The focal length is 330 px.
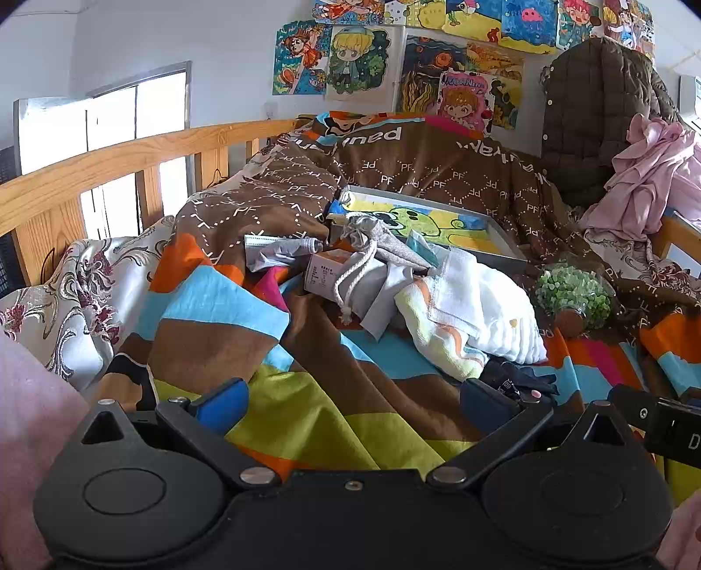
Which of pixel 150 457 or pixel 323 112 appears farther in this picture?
pixel 323 112

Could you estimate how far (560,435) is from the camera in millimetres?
78

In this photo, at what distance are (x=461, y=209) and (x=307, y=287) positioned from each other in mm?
502

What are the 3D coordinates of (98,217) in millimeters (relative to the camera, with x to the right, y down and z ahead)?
(-1700, -565, 1626)

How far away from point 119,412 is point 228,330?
17.4cm

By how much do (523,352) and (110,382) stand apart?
0.40m

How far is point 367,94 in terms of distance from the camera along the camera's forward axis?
118.3cm

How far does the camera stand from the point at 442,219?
0.71m

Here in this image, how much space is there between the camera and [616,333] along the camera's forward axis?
1.290 feet

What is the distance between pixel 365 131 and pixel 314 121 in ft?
0.90

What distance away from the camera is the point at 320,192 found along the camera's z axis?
616mm

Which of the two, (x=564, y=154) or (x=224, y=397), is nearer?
(x=224, y=397)

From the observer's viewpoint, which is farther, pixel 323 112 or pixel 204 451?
pixel 323 112

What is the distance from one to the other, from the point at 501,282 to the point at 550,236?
46.0 centimetres

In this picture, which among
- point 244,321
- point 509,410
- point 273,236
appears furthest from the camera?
point 273,236

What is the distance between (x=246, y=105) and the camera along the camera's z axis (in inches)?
49.85

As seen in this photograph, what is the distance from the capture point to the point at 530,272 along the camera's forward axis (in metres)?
0.55

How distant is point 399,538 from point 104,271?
376 mm

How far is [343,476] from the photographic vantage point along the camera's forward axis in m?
0.06

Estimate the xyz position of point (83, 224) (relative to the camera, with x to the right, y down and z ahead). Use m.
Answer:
(-0.377, -0.109, 0.330)

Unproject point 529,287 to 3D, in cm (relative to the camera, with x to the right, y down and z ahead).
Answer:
(29.3, -2.5, 49.5)

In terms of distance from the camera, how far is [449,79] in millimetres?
1088

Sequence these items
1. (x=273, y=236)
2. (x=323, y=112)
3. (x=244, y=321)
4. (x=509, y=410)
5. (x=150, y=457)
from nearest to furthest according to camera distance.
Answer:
(x=150, y=457) → (x=509, y=410) → (x=244, y=321) → (x=273, y=236) → (x=323, y=112)
